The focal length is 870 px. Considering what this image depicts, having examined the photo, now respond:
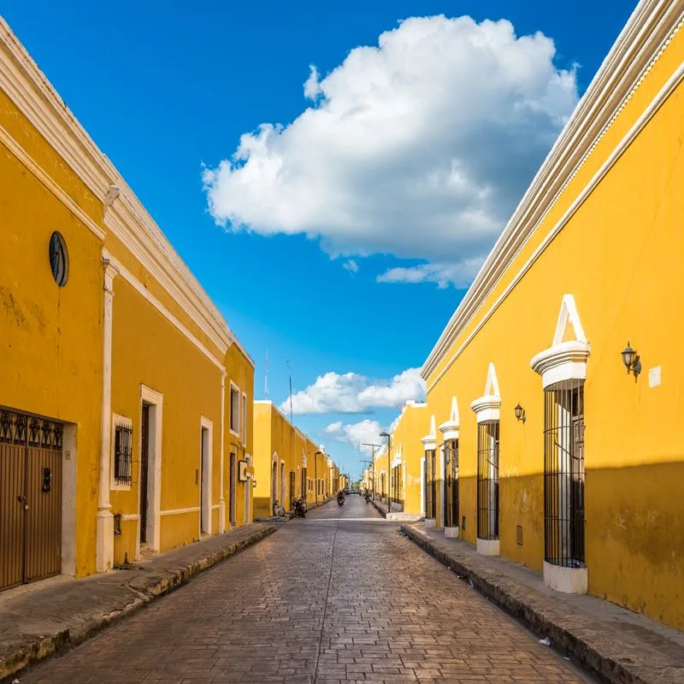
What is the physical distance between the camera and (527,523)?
42.7ft

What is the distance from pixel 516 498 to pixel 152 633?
24.1 feet

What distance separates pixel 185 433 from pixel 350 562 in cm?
453

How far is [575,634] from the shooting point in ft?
22.5

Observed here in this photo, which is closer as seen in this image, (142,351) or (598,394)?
(598,394)

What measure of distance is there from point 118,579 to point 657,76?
27.1 ft

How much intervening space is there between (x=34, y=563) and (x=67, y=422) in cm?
173

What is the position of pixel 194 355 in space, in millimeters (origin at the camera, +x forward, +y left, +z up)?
(19172, 3244, -292)

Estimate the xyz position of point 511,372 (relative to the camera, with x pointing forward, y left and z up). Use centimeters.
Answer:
(1442, -281, -50)

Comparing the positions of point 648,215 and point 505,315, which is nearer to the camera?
point 648,215

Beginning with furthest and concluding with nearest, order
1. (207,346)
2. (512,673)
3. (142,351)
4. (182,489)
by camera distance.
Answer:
(207,346), (182,489), (142,351), (512,673)

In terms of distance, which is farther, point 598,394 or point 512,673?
point 598,394

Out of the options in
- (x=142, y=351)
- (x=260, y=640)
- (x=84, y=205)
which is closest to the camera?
(x=260, y=640)

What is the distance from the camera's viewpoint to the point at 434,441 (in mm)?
26250

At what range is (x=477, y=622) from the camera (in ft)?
28.4

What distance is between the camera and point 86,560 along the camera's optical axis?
10.9 metres

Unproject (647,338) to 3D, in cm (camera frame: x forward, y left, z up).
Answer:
(791, -278, 3)

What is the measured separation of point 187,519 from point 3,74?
38.0 ft

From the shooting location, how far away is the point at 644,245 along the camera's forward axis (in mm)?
8094

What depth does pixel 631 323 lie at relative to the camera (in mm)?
8336

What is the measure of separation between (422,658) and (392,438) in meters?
51.7

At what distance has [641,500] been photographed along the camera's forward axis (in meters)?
7.94

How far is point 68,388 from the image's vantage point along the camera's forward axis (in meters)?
10.2
